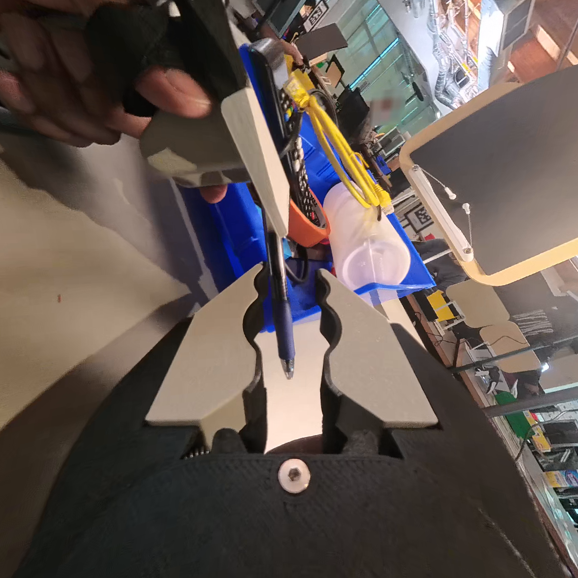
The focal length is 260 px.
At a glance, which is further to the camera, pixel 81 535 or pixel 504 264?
pixel 504 264

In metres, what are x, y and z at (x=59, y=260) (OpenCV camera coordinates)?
(-0.113, -0.014, 0.135)

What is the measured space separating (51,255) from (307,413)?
0.192 m

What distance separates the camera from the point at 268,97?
20.6cm

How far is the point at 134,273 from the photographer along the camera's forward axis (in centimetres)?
16.0

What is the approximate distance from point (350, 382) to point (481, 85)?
6.378m

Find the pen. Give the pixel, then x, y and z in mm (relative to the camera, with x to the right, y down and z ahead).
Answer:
(284, 323), at (-2, 20, 151)

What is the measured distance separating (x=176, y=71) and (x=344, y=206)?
23.5 centimetres

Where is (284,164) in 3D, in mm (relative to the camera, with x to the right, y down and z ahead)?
(-3, -113, 243)

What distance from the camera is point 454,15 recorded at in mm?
4671

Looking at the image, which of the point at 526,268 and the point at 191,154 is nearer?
the point at 191,154

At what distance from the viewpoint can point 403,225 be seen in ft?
9.098

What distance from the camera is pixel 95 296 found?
13.8 cm

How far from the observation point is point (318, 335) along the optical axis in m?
0.276

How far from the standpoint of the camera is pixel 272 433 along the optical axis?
0.576 ft

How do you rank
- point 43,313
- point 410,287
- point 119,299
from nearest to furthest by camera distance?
point 43,313 → point 119,299 → point 410,287

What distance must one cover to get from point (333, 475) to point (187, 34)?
15.0cm

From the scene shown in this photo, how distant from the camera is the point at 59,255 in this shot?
136mm
